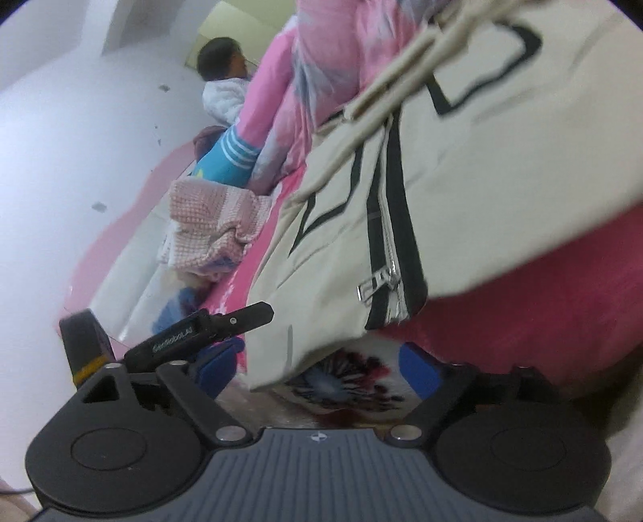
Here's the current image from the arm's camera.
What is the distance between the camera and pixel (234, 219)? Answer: 65.0 centimeters.
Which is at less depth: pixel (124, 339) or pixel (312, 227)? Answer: Pixel (312, 227).
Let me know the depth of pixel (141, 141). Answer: 147.1 centimeters.
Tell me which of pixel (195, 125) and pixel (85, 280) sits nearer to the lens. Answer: Pixel (85, 280).
